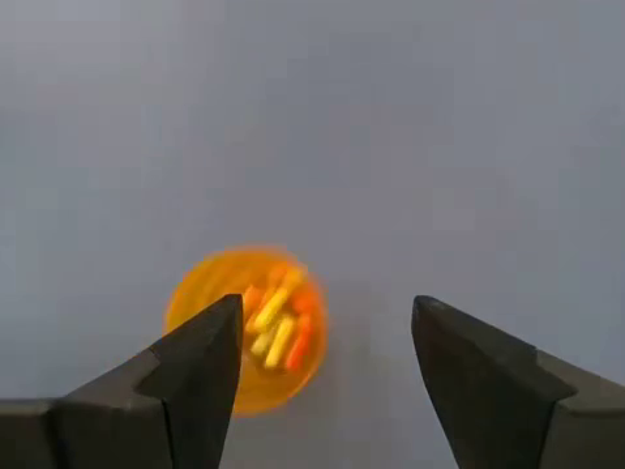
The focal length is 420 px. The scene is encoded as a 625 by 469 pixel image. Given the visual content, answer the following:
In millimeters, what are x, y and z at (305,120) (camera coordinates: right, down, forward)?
(-3, -51, 192)

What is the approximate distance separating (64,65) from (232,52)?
8.5 cm

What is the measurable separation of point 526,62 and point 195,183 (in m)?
0.16

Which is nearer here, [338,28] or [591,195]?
[591,195]

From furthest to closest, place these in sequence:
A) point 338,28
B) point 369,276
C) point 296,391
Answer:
point 338,28 > point 369,276 > point 296,391

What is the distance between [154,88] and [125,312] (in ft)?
0.35

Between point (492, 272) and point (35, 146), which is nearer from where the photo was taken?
point (492, 272)

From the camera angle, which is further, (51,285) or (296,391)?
(51,285)

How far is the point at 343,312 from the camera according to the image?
6.65 inches

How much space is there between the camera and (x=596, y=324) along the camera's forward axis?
0.17 m

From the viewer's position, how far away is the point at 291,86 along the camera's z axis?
0.20 m

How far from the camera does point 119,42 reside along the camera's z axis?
8.11 inches

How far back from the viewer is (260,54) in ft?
0.66

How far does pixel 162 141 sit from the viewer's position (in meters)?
0.19

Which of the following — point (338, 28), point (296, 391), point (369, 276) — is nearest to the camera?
point (296, 391)

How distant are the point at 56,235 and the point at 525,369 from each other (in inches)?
7.33

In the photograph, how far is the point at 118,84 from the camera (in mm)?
200

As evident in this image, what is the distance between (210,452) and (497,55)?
0.663ft

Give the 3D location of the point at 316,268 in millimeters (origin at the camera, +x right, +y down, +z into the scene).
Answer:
(1, 14, 174)

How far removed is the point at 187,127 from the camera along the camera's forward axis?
7.59 inches

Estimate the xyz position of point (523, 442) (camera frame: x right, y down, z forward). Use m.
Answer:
(0.032, 0.032, 0.065)

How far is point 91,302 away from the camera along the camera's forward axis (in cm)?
17.3

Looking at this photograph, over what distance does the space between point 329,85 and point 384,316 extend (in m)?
0.11
